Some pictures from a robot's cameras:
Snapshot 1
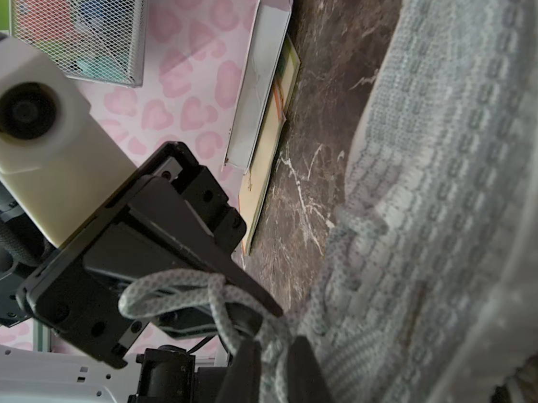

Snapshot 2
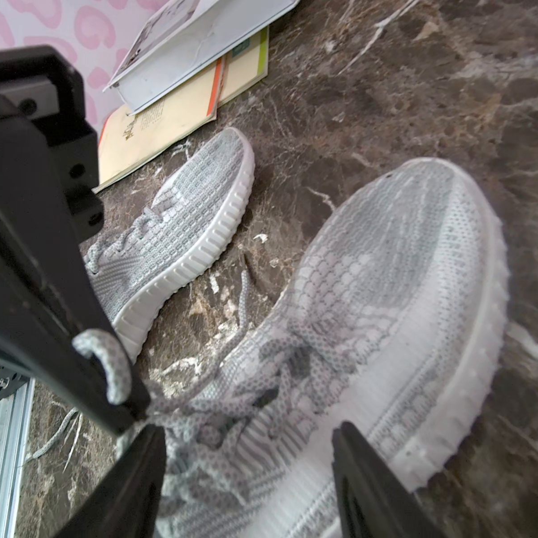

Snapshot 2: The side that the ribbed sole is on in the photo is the left.
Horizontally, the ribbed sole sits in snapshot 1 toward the right.
